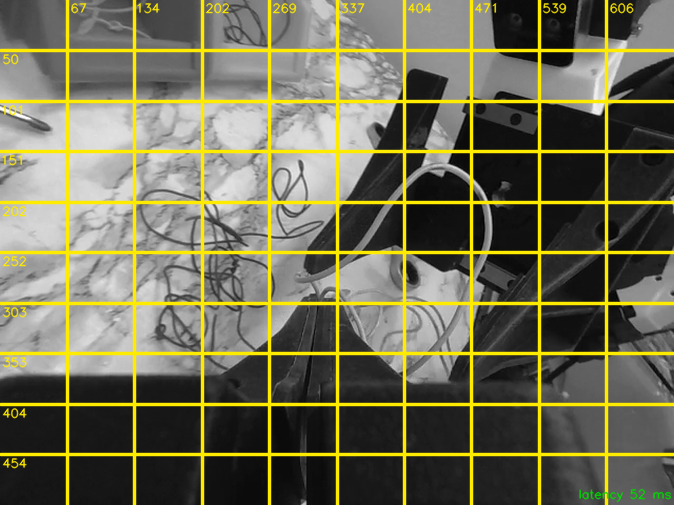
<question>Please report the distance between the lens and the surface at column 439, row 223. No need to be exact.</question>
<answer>234 mm</answer>
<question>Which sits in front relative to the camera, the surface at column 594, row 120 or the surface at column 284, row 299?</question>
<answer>the surface at column 594, row 120</answer>
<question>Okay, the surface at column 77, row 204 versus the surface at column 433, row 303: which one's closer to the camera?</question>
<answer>the surface at column 77, row 204</answer>
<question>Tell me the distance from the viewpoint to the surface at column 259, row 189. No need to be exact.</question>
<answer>366 mm</answer>
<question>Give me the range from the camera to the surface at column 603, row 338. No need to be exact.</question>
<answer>418 mm</answer>
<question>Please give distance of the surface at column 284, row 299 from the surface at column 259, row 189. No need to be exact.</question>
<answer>103 mm</answer>
